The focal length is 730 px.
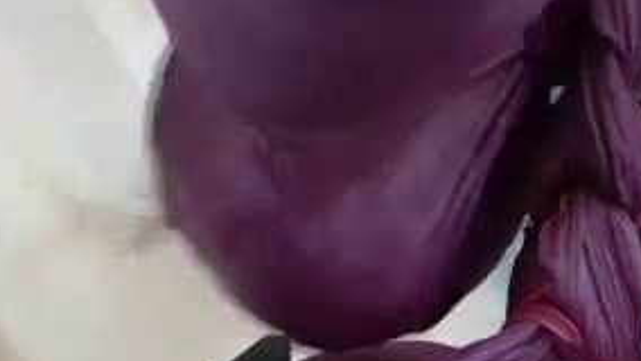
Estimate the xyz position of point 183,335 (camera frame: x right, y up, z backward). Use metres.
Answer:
(-0.053, -0.060, -0.282)

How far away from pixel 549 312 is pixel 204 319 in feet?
0.728

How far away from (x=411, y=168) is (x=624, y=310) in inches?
1.13

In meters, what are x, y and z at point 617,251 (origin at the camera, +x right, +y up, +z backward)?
(0.034, -0.008, -0.081)

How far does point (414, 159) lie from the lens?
84 mm

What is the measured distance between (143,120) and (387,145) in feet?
0.721

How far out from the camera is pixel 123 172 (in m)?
0.286

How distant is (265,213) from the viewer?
0.086 meters

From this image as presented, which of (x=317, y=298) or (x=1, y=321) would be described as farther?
(x=1, y=321)

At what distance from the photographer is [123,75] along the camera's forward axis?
0.291 metres

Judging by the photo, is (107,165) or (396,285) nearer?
(396,285)

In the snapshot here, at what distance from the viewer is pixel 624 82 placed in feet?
0.275

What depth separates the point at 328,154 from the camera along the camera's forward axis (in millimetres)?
85

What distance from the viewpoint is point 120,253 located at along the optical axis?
0.281 m

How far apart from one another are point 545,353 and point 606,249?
15mm

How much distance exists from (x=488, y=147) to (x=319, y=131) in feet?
0.065

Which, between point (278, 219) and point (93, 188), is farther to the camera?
point (93, 188)

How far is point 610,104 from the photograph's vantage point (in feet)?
0.272

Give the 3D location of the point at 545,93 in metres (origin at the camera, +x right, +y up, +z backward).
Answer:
(0.027, 0.010, -0.087)

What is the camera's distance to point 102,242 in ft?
0.920
